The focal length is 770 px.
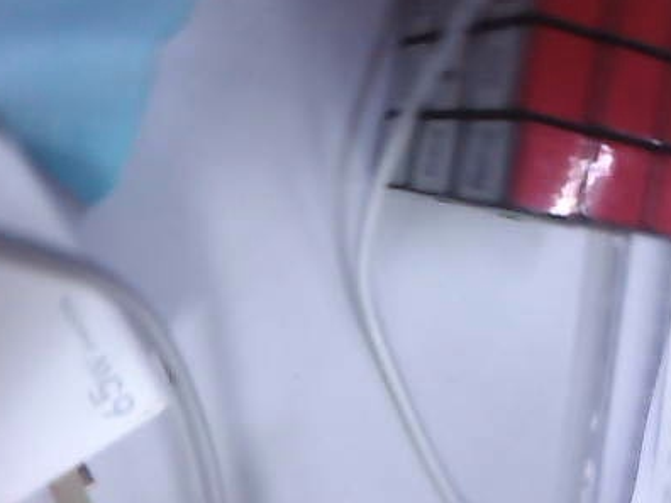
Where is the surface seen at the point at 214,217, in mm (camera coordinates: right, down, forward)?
(-30, -9, 193)

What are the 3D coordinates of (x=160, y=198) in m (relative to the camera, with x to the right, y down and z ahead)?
(-0.043, -0.013, 0.188)

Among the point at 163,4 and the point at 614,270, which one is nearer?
the point at 163,4

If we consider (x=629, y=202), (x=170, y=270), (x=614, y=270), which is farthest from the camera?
(x=614, y=270)

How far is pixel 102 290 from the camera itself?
0.490 ft

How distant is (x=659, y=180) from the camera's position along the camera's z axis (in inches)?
6.61

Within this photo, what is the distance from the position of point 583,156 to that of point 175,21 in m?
0.09

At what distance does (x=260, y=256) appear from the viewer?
19.9 centimetres

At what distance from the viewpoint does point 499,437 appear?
0.773 ft

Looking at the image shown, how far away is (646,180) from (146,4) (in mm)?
110

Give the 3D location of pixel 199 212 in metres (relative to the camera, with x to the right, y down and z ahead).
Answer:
(-0.034, -0.010, 0.192)

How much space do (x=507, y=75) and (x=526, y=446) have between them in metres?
0.13

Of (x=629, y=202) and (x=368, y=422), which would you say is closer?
(x=629, y=202)

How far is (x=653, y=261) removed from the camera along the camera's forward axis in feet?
0.79

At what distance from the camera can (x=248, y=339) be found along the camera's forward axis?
0.20 meters

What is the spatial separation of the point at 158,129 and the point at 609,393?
0.525 feet

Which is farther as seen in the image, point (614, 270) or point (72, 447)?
point (614, 270)

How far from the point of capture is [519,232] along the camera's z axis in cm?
22.9

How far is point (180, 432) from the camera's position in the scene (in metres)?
0.20

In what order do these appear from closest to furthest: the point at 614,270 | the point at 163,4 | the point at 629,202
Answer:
the point at 163,4 < the point at 629,202 < the point at 614,270

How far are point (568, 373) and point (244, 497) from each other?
10.7 cm

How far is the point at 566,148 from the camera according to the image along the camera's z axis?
0.516 feet

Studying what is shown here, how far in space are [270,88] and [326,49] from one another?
0.02m
